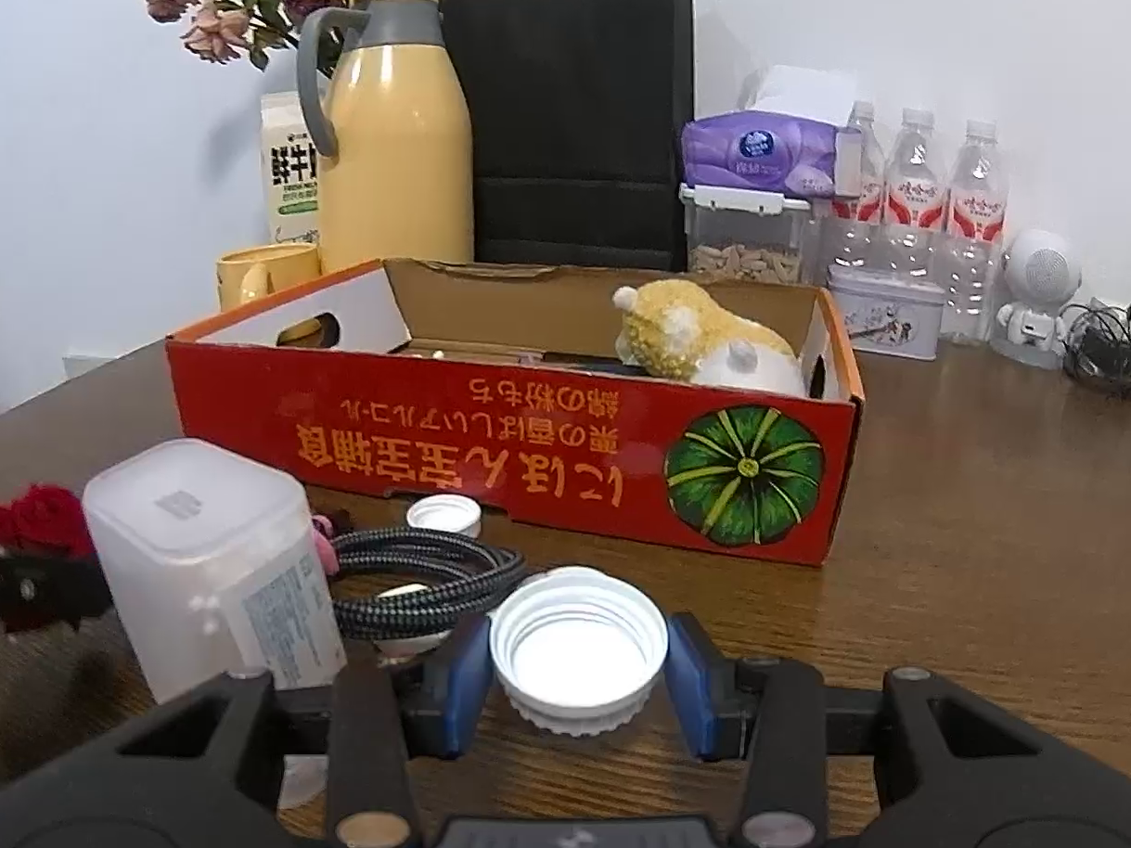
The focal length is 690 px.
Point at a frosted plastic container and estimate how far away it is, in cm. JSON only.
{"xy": [203, 539], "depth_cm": 12.8}
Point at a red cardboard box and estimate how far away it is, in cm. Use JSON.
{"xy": [522, 417], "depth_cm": 26.4}
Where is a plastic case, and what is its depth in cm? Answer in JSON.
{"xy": [739, 233], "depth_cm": 55.0}
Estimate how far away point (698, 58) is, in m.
0.606
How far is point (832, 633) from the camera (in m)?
0.225
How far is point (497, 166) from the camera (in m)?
0.618
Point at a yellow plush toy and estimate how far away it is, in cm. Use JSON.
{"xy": [677, 329], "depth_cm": 34.6}
